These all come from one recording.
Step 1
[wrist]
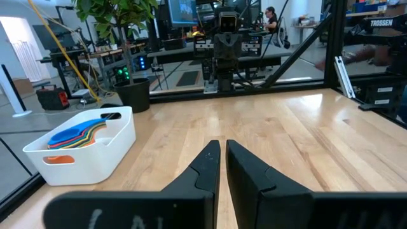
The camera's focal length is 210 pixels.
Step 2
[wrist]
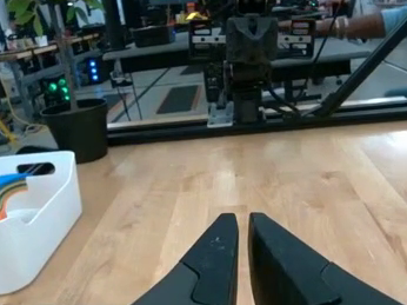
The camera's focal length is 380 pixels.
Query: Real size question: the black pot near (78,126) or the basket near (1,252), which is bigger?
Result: the basket
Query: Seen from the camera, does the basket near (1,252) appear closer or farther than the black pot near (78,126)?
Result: closer
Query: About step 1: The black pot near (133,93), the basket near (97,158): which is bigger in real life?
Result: the basket
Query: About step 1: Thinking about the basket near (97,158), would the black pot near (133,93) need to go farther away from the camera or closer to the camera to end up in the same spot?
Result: closer
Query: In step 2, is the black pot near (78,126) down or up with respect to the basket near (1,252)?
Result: up
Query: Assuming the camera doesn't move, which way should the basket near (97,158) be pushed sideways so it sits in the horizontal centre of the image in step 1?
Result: right
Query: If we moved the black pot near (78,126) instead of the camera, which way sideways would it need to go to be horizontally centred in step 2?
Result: right
